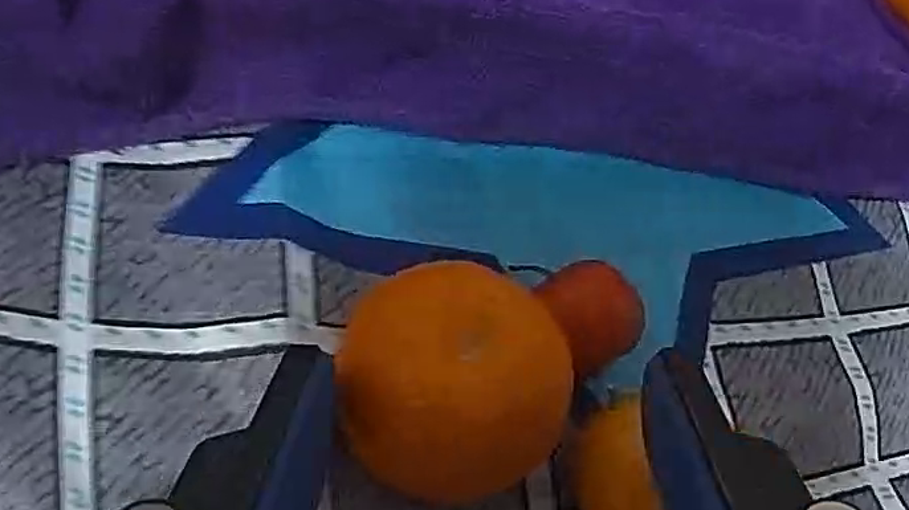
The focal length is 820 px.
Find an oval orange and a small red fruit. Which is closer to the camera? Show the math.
Oval orange: pixel (623, 492), depth ≈ 12.5 cm
Small red fruit: pixel (594, 306), depth ≈ 14.5 cm
Compare the depths: 12.5 < 14.5
Answer: oval orange
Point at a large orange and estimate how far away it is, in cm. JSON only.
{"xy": [456, 379], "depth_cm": 11.9}
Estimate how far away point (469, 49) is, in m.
0.157
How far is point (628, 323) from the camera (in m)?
0.148
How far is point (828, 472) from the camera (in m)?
0.160
